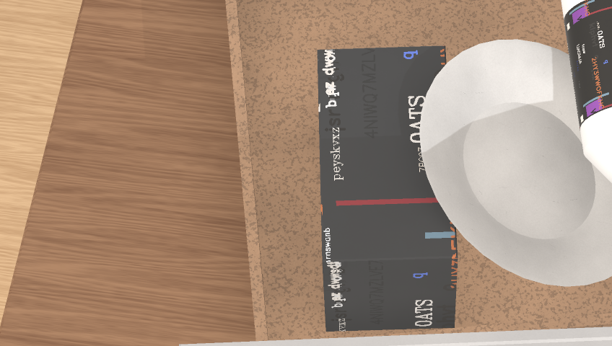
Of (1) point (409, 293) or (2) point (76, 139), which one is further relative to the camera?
(2) point (76, 139)

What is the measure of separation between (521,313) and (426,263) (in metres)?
0.089

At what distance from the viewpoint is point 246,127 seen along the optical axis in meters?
1.239

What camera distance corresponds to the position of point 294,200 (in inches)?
51.12

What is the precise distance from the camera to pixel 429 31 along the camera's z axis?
1.355 m

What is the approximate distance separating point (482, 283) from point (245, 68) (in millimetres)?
193

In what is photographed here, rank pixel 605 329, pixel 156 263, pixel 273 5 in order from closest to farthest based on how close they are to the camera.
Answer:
pixel 605 329, pixel 156 263, pixel 273 5

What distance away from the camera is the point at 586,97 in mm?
1222

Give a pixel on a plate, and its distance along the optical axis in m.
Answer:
(517, 163), 1.242 m

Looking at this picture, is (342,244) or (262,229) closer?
(342,244)

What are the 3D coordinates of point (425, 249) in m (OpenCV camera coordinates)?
(0.060, 0.038, 1.191)

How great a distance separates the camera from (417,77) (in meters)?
1.246

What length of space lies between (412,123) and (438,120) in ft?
0.055

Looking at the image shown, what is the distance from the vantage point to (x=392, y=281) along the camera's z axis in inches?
47.57

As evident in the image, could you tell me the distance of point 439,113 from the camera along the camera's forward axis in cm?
122.2

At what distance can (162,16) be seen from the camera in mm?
1371

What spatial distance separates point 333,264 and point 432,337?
0.188 m

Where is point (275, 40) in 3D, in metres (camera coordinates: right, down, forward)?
(-0.018, -0.077, 1.355)
